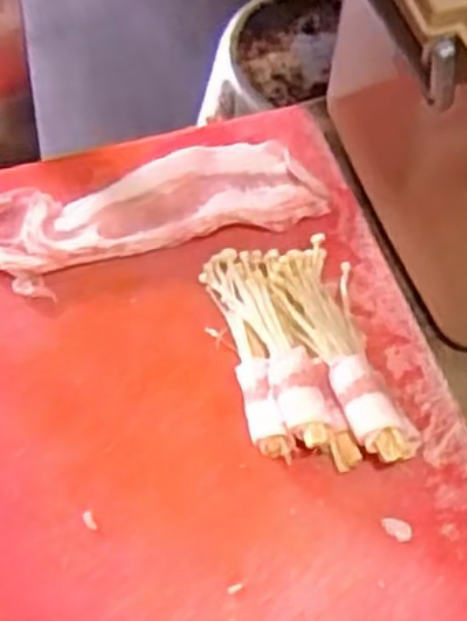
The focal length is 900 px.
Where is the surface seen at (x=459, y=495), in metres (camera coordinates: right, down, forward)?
(0.111, 0.091, 0.437)

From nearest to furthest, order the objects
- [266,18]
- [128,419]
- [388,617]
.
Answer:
[388,617], [128,419], [266,18]

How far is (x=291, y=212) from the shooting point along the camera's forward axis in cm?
51.6

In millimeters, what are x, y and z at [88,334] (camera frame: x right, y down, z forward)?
(-76, 13, 472)

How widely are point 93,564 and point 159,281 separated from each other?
160 millimetres

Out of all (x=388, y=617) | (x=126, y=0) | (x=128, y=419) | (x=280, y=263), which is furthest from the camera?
(x=126, y=0)

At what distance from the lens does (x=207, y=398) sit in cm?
45.3

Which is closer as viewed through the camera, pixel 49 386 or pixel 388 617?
pixel 388 617

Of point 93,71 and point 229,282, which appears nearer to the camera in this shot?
point 229,282

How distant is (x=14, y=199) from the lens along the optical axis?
0.51 m

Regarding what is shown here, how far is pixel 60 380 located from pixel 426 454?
0.615 ft

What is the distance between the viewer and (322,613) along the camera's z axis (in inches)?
15.84

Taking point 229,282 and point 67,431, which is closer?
point 67,431

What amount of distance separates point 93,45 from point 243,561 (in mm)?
767

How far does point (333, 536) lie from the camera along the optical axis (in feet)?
1.39

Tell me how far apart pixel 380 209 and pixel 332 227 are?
0.04 meters

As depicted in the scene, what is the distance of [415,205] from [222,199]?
11.0 cm

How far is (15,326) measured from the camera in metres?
0.47

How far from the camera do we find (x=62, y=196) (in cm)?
51.2

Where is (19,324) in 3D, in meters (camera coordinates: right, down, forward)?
(-0.113, 0.008, 0.474)

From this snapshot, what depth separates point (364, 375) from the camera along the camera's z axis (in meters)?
0.43

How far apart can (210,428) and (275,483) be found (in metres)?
0.04

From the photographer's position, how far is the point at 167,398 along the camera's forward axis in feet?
1.48
